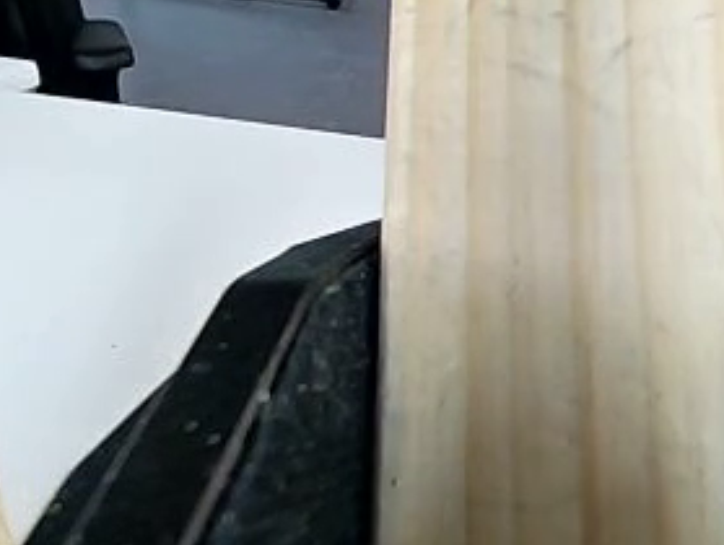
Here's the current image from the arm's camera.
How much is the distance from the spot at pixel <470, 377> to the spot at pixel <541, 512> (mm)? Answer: 14 mm
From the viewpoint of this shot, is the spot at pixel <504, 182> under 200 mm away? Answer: yes
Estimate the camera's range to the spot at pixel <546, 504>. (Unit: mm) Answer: 76 mm
